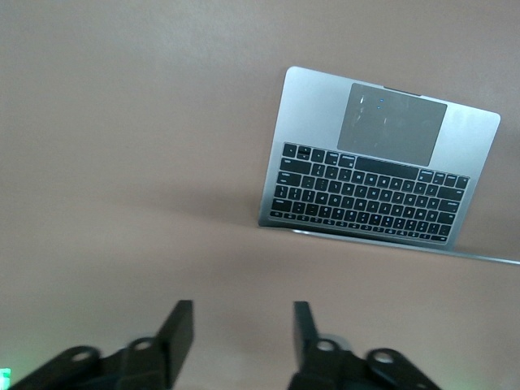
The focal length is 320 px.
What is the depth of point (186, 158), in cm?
40.1
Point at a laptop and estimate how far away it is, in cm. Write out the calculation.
Location: (372, 162)
Edge pixels: (364, 238), (394, 90)
Apparent size = √((394 − 364)² + (238 − 90)²) = 151 px
Real size ≈ 20.4 cm
Depth = focal length × real size / apparent size = 320 × 20.4 / 151 = 43.2 cm
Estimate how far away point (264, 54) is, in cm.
37.7
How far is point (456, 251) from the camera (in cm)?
48.1
